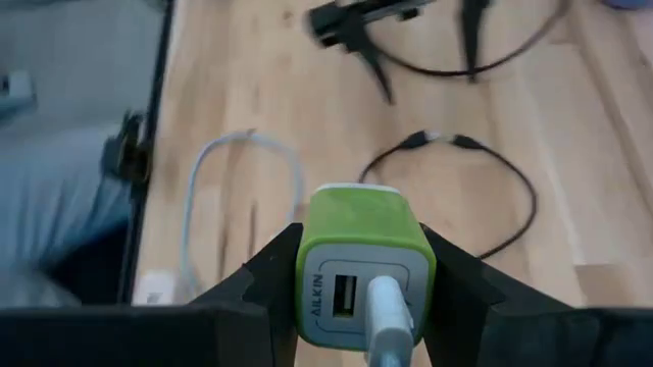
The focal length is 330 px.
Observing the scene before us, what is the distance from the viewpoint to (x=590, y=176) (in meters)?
0.327

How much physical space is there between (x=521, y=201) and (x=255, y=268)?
0.333 metres

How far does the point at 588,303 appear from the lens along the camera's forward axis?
0.293m

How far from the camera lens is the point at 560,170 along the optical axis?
0.334m

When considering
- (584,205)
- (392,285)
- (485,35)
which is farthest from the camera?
(485,35)

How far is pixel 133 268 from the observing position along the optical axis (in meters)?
0.373

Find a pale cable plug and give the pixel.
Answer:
(385, 312)

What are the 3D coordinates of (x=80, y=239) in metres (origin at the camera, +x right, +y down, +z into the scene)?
(-0.305, 0.071, 0.412)

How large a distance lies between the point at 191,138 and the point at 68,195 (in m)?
0.180

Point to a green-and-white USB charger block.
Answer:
(363, 229)

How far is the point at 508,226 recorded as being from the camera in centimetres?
32.4

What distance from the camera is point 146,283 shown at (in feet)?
1.201

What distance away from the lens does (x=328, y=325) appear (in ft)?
0.234

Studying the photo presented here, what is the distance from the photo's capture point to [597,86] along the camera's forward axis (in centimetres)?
35.6

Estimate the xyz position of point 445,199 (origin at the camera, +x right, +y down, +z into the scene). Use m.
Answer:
(0.124, 0.017, 0.342)

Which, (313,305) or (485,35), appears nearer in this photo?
(313,305)

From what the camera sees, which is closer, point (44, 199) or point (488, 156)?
point (488, 156)

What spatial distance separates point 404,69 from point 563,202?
22.1cm

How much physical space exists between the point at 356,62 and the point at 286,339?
1.283 feet
